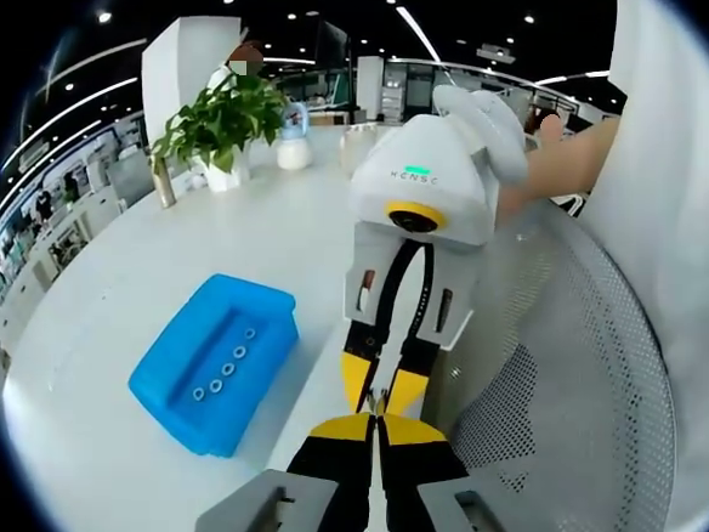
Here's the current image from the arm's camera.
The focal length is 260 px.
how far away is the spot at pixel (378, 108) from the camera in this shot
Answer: 492.5 cm.
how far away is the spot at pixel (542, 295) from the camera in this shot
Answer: 19.0 cm.
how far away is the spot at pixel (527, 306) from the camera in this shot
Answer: 20.3 cm.
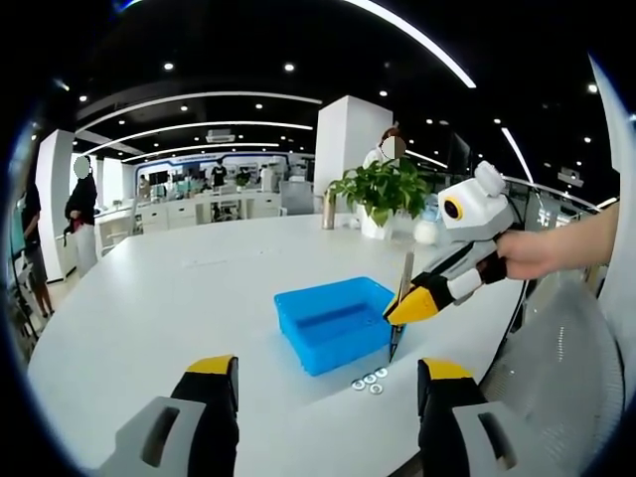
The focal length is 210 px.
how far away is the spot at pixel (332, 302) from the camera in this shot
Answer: 33.7 cm.
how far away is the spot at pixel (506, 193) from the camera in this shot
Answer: 16.0 cm.
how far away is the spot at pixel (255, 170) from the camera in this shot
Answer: 447.2 cm.
